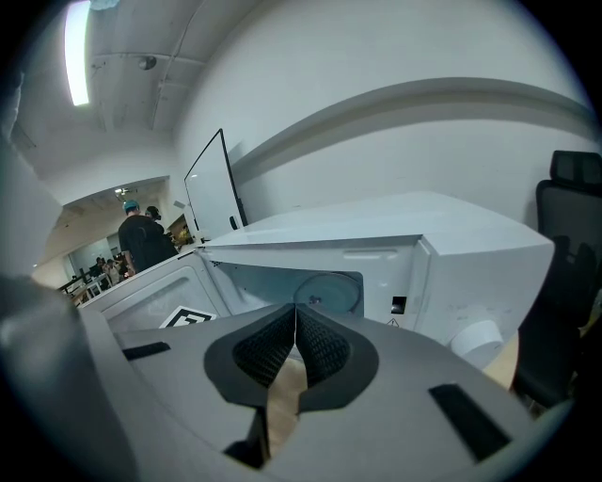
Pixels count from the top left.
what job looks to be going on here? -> the gripper seems to be working at an open microwave, maybe putting something in or taking it out.
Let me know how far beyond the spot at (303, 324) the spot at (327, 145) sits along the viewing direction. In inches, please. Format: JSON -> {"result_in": 27.7}
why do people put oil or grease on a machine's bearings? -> it cuts down friction so the parts turn smoothly and wear out more slowly.
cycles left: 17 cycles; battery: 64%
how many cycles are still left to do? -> 17 cycles
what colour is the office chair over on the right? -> black
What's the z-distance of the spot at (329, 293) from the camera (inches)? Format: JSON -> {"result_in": 14.2}
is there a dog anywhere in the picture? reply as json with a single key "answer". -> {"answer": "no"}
